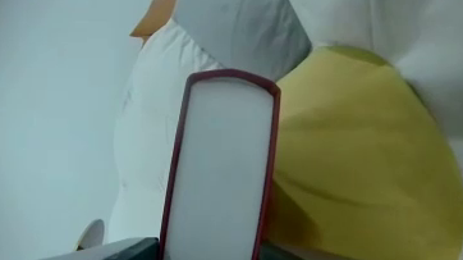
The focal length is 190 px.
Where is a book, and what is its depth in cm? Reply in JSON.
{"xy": [218, 192], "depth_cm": 9.2}
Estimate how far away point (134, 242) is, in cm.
8.7
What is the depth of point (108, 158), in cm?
139.1
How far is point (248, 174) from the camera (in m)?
0.093
